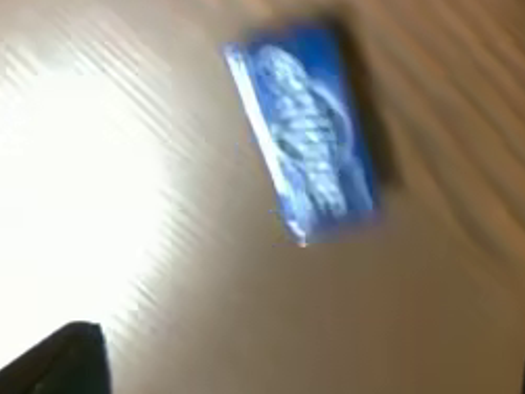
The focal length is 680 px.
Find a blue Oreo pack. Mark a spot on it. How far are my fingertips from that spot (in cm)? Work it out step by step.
Where the fingertips would meet: pixel (303, 358), depth: about 9.5 cm
Blue Oreo pack: pixel (289, 74), depth: about 25.4 cm
Ahead = object depth - fingertip depth = 25.4 - 9.5 = 15.9 cm
Right of the fingertips: about -0.7 cm
Down from the fingertips: about -5.0 cm
Total distance = sqrt(ahead^2 + right^2 + down^2) = sqrt(15.9^2 + (-0.7)^2 + (-5.0)^2) = 16.7 cm
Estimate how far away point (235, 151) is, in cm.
28.4
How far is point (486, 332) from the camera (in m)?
0.296
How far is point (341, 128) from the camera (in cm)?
25.6
